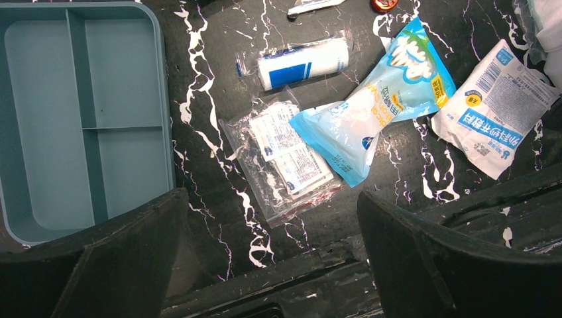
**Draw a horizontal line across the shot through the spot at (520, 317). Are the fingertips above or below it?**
Above.

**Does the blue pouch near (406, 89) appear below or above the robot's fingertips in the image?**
Above.

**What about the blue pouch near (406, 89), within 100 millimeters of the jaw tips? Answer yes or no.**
No.

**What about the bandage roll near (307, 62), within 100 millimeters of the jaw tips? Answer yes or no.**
No.

